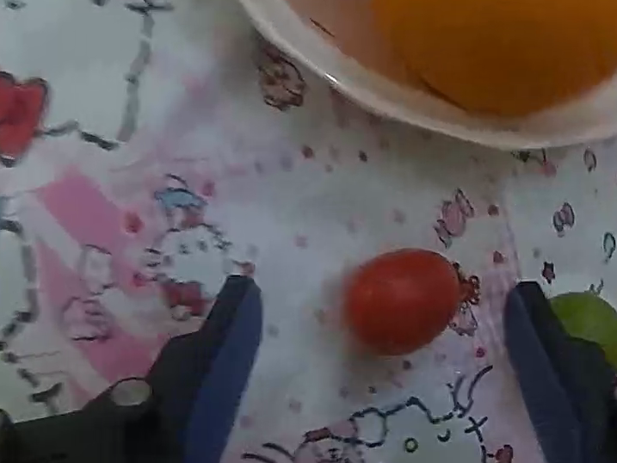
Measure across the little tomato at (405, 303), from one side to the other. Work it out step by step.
True size ≈ 2.8 cm
Edge pixels: (371, 260), (433, 338)
Apparent size = sqrt((433 - 371)^2 + (338 - 260)^2) = 100 px
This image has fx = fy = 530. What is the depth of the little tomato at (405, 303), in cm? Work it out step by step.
Depth = focal length * true size / apparent size = 530 * 2.8 / 100 = 14.8 cm
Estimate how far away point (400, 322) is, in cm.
13.5
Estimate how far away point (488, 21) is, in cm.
12.3
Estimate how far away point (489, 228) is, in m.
0.169
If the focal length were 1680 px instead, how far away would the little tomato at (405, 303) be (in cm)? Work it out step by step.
Depth = focal length * true size / apparent size = 1680 * 2.8 / 100 = 47.0 cm
